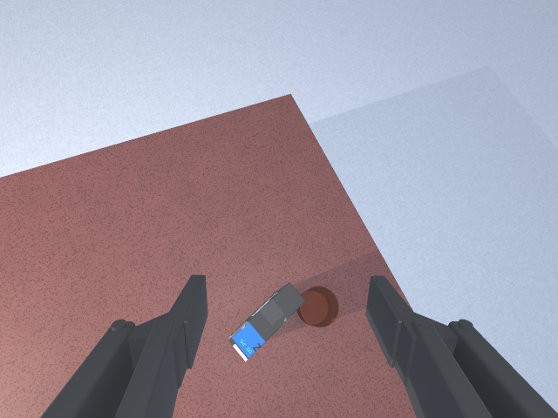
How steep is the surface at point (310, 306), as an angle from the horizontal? 0°.
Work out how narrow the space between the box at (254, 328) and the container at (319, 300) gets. 12 mm.
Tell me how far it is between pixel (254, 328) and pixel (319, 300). 203 mm.
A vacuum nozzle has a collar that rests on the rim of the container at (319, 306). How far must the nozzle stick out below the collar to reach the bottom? 48 mm.
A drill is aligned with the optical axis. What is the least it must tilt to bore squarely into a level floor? 22°.
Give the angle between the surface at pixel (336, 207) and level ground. 0°.
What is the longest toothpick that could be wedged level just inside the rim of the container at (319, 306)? 66 mm.
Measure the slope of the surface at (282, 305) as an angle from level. 0°.
